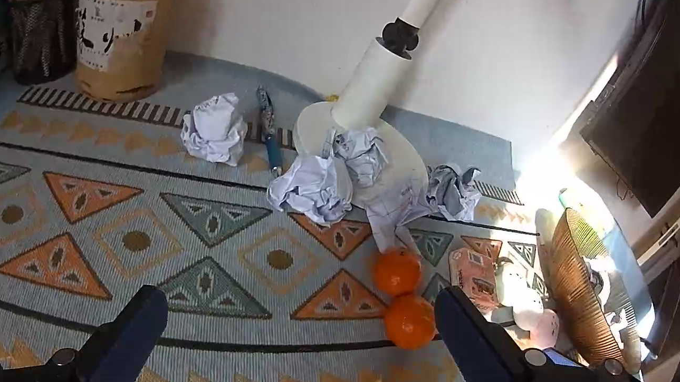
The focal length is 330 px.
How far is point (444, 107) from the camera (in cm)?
42.4
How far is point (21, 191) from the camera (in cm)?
17.3
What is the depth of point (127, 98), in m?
0.27
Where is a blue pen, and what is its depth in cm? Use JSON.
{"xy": [266, 108], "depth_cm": 32.6}
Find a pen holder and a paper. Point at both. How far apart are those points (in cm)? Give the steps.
Pen holder: pixel (55, 43), depth ≈ 23.4 cm
Paper: pixel (316, 188), depth ≈ 23.5 cm
Offset across the image ≈ 30.1 cm
Depth offset = 23.5 − 23.4 = 0.1 cm
Distance = √(offset across the image² + depth offset²) = √(30.1² + 0.1²) = 30.1 cm
